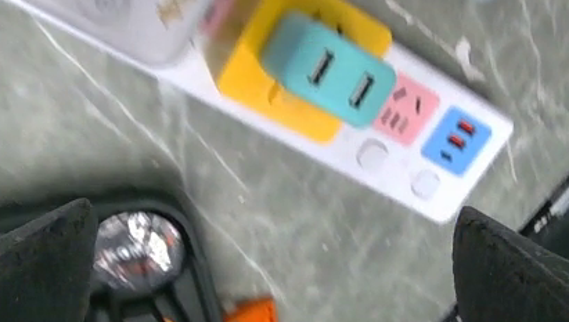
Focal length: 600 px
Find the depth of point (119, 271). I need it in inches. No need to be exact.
Roughly 14 inches.

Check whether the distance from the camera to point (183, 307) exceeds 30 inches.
No.

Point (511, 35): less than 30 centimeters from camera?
No.

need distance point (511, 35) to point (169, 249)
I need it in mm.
244 millimeters or so.

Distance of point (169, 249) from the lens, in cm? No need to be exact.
It's 35 centimeters away.

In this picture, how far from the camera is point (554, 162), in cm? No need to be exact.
41 centimeters.

